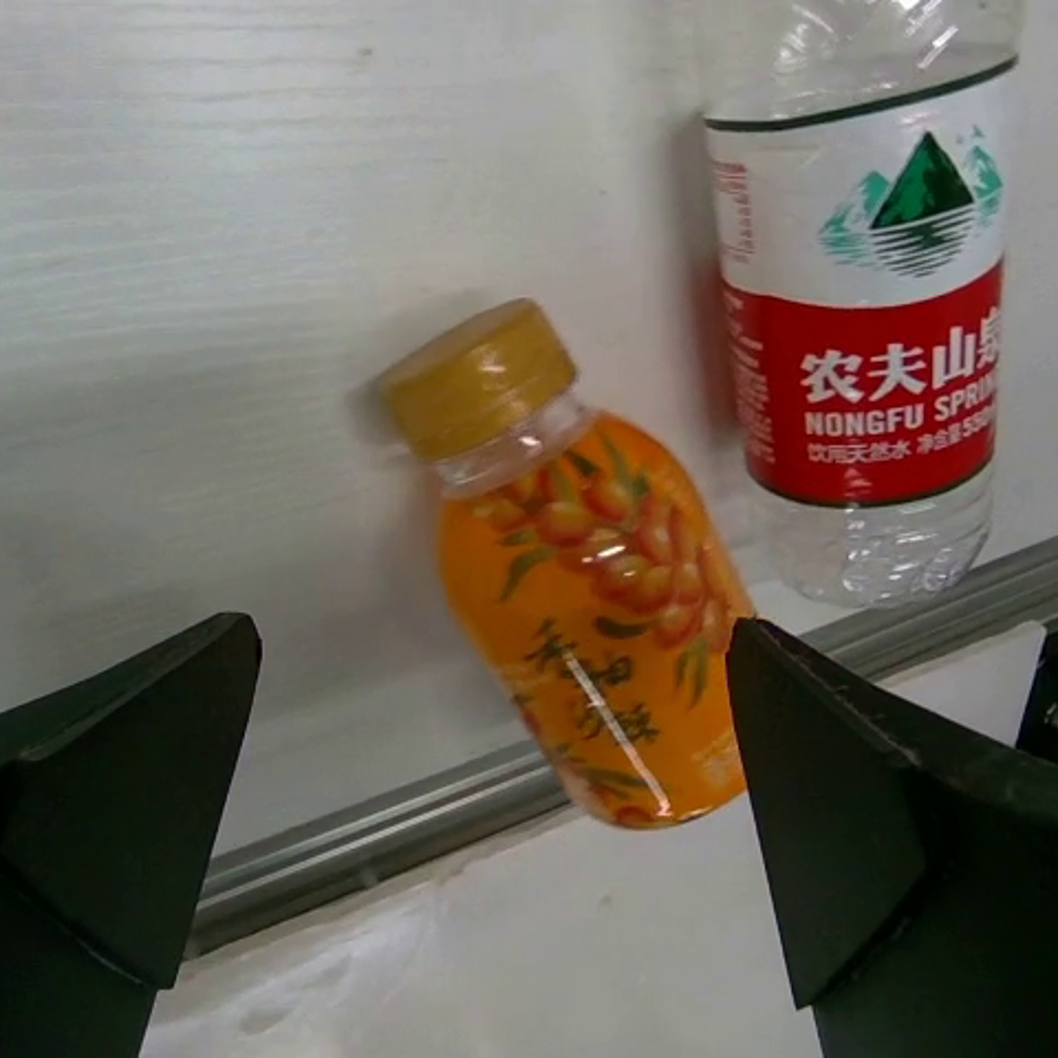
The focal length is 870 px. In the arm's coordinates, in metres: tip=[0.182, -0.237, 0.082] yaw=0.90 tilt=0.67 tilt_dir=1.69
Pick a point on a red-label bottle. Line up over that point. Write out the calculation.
Red-label bottle: pixel (865, 331)
Where the gripper would land: (357, 501)
Error right in the picture ≈ 0.099 m
Error up in the picture ≈ 0.041 m
Picture right, in the arm's axes = (cos(yaw), sin(yaw)) = (cos(0.90), sin(0.90)) = (0.622, 0.783)
Picture up, in the arm's axes = (-sin(yaw), cos(yaw)) = (-0.783, 0.622)
Move = error right × picture right + error up × picture up = 0.099 × (0.622, 0.783) + 0.041 × (-0.783, 0.622) = (0.029, 0.103) m
New position = tip + move = (0.182, -0.237) + (0.029, 0.103) = (0.211, -0.134) m
Distance to move = √(0.029² + 0.103²) = 0.107 m
Lined up before the move (within 0.02 m)? 0.107 ≥ 0.02, so no
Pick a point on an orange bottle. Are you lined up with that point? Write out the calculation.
Orange bottle: pixel (580, 574)
Where the gripper would land: (357, 501)
Error right in the picture ≈ 0.026 m
Error up in the picture ≈ 0.001 m
Picture right, in the arm's axes = (cos(yaw), sin(yaw)) = (cos(0.90), sin(0.90)) = (0.622, 0.783)
Picture up, in the arm's axes = (-sin(yaw), cos(yaw)) = (-0.783, 0.622)
Move = error right × picture right + error up × picture up = 0.026 × (0.622, 0.783) + 0.001 × (-0.783, 0.622) = (0.015, 0.021) m
New position = tip + move = (0.182, -0.237) + (0.015, 0.021) = (0.197, -0.216) m
Distance to move = √(0.015² + 0.021²) = 0.026 m
Lined up (within 0.02 m)? 0.026 ≥ 0.02, so no
